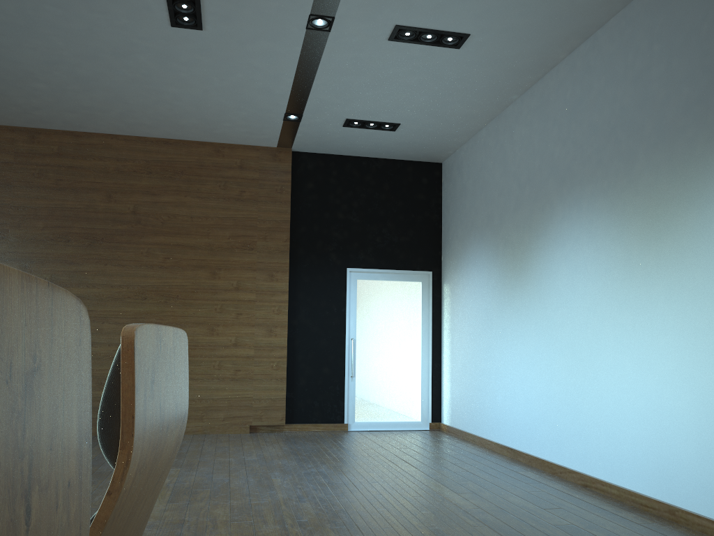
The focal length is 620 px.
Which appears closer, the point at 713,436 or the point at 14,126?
the point at 713,436

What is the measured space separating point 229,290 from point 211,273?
304 millimetres

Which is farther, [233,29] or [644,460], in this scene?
[233,29]

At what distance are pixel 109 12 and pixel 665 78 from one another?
4207mm

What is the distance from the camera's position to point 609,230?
4817mm

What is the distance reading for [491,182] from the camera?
7.05m

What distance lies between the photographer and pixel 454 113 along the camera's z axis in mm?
6889

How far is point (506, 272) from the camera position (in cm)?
659

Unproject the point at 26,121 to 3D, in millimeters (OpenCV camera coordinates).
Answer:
(-3927, -2077, 7347)

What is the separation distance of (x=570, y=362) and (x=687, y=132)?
6.92 ft

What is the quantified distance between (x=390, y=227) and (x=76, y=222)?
401 cm

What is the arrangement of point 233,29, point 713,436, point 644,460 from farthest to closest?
point 233,29
point 644,460
point 713,436

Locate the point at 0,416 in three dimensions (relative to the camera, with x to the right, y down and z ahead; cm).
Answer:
(-15, 5, 26)

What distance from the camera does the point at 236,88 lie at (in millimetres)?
6320

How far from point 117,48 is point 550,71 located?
3962 mm

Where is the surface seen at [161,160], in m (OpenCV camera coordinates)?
(-2.48, -1.72, 7.83)

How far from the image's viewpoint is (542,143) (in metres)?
5.92

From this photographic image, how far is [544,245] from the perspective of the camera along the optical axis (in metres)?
5.82

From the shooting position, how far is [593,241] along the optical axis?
198 inches

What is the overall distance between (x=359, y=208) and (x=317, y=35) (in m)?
3.37

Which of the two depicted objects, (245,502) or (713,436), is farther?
(245,502)

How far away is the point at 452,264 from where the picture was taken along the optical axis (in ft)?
26.9

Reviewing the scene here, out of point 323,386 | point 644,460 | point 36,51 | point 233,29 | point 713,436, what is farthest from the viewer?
point 323,386
